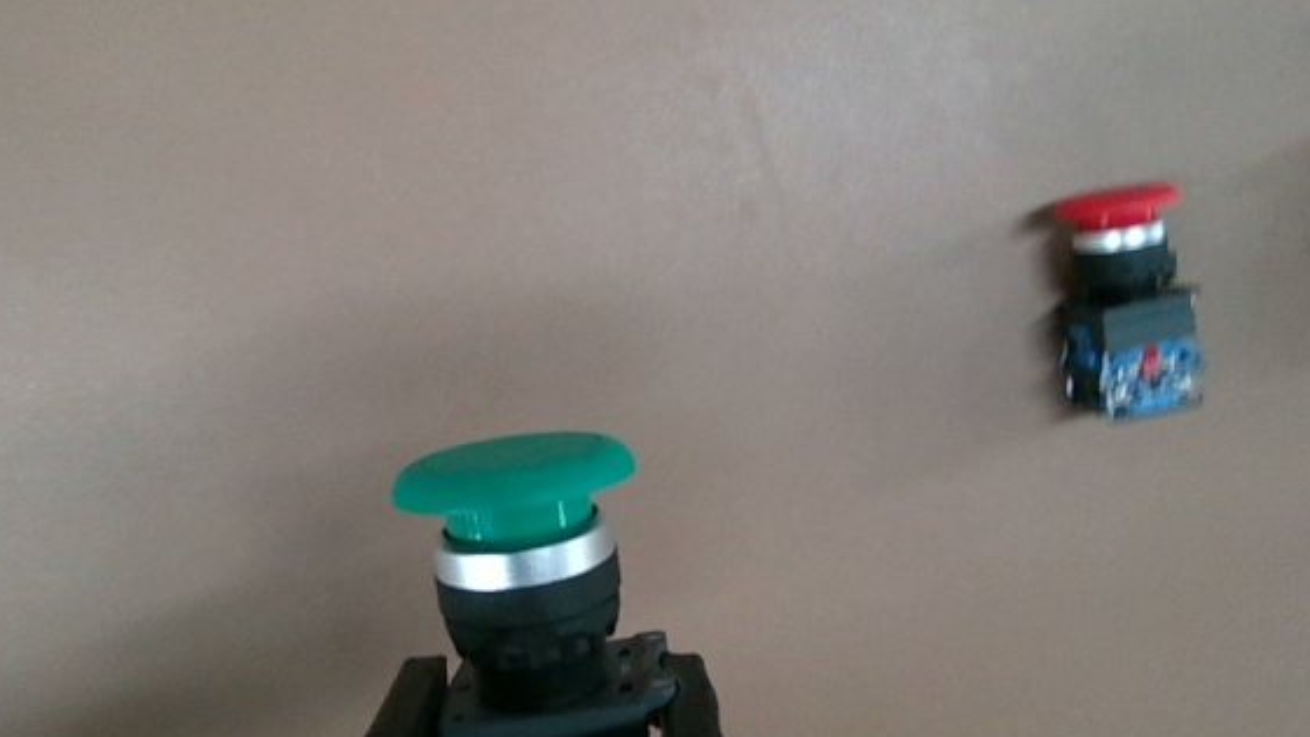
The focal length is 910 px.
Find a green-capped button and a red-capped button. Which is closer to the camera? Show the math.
Green-capped button: pixel (515, 492), depth ≈ 13.3 cm
Red-capped button: pixel (1117, 207), depth ≈ 29.8 cm
Compare the depths: 13.3 < 29.8
Closer to the camera: green-capped button
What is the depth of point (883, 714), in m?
0.351
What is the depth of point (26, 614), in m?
0.335
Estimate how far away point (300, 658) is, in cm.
34.1
